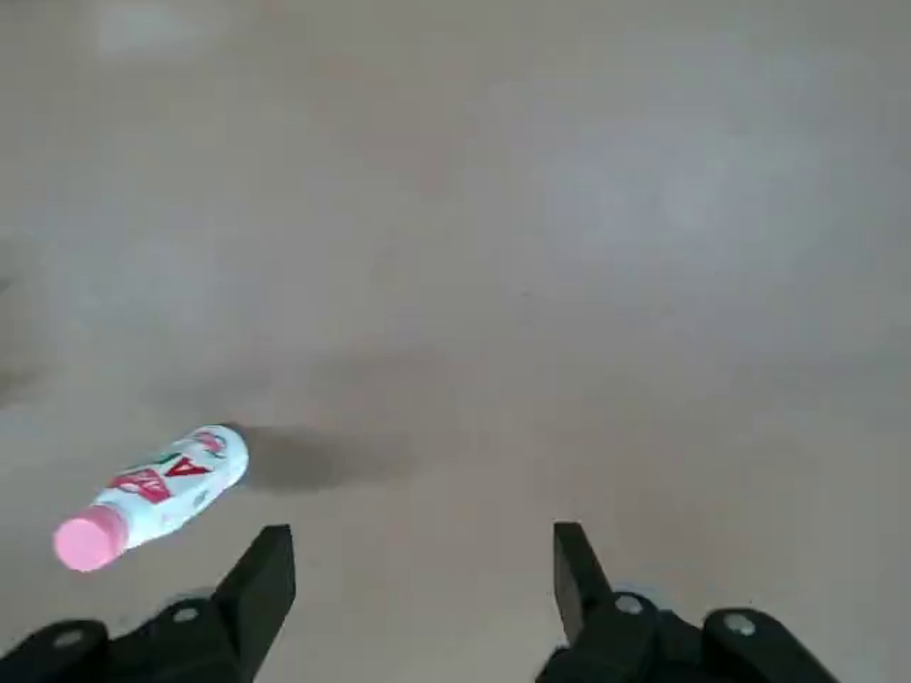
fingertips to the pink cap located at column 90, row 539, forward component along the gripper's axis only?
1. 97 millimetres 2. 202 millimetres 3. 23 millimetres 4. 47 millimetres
2
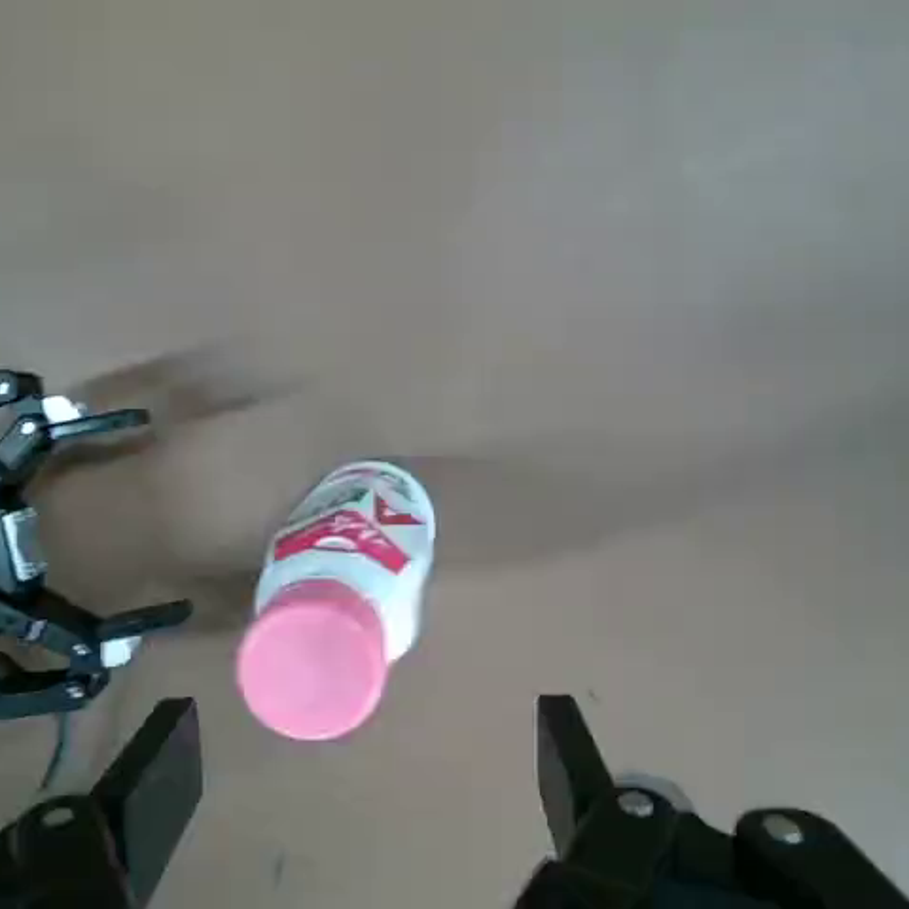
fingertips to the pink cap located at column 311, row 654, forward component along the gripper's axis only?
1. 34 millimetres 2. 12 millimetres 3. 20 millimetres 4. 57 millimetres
1
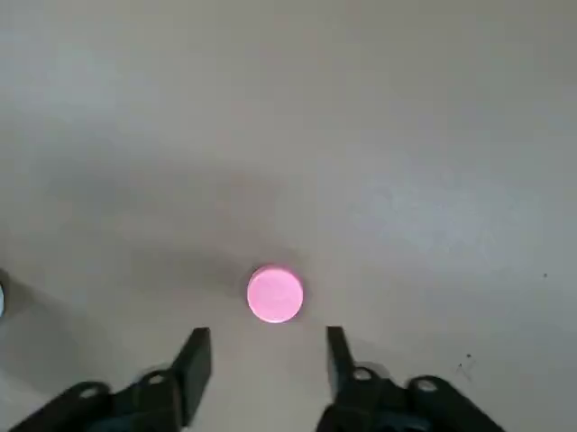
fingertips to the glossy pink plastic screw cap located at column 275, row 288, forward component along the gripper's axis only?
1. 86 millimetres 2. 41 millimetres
1
